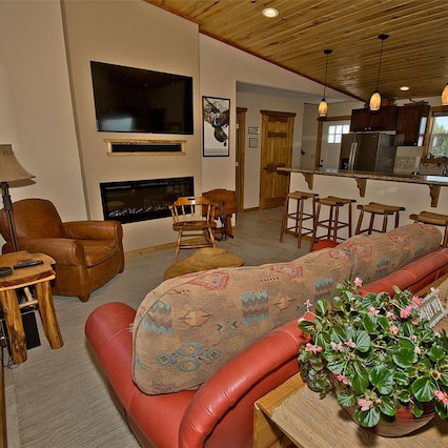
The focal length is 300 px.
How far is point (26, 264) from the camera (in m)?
2.10
